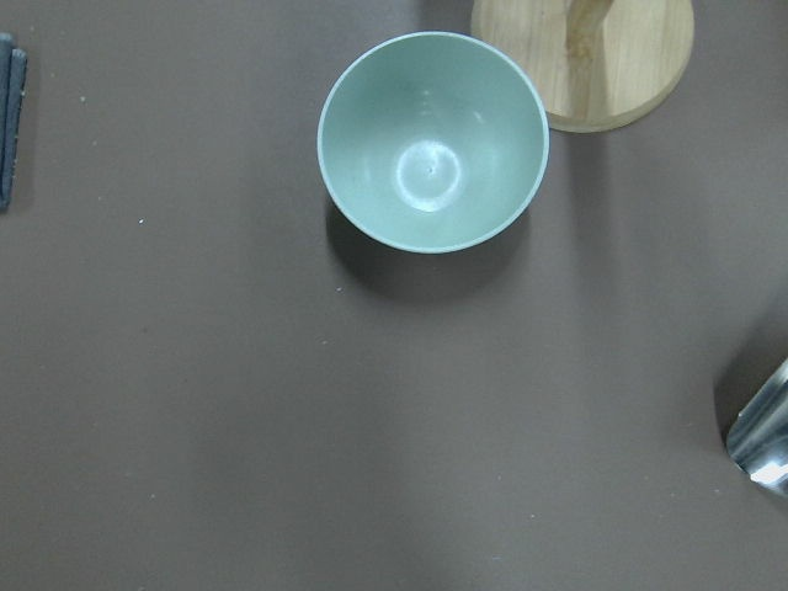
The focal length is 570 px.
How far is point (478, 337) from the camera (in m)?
0.370
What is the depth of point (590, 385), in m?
0.363
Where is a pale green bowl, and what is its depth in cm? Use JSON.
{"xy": [434, 138], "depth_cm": 38.3}
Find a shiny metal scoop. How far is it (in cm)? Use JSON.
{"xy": [756, 442], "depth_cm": 34.1}
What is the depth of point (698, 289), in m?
0.368
